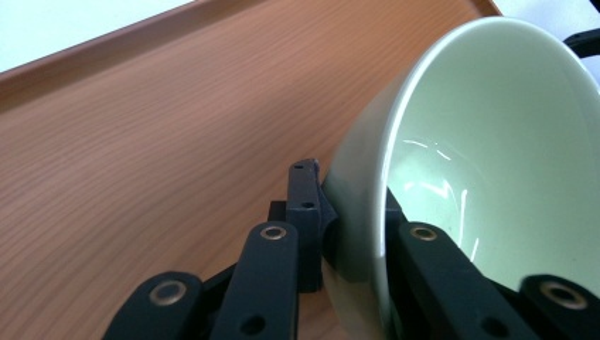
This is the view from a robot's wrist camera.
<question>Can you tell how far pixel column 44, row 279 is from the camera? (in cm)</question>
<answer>about 11.0cm</answer>
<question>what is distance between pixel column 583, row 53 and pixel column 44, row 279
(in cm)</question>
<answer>about 36.4cm</answer>
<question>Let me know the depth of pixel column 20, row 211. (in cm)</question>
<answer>about 11.2cm</answer>
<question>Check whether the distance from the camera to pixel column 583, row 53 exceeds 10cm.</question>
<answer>yes</answer>
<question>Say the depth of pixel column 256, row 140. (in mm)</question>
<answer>about 155mm</answer>
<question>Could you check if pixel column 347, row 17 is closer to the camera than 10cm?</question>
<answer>no</answer>
